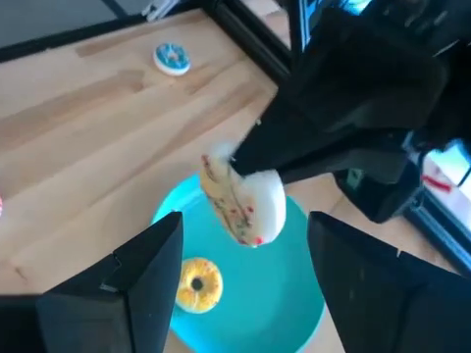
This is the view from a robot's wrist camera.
<question>If someone viewed this photo upside down, would the white sprinkled donut at (244, 202) look lower than the yellow donut at (197, 282) to them?</question>
<answer>yes</answer>
<question>Suppose one were moved onto the camera's line of sight to the other, both keeping their distances. Which of the yellow donut at (197, 282) or the white sprinkled donut at (244, 202) would be blocked?</question>
<answer>the yellow donut</answer>
<question>Would the white sprinkled donut at (244, 202) have a smaller row number than the yellow donut at (197, 282) in an image array where row 0 is the top?</question>
<answer>yes</answer>
<question>If the two were slid sideways, each keeping its distance from the camera, until they overlapped in the picture, which of the white sprinkled donut at (244, 202) or the yellow donut at (197, 282) would be partly hidden?</question>
<answer>the yellow donut</answer>
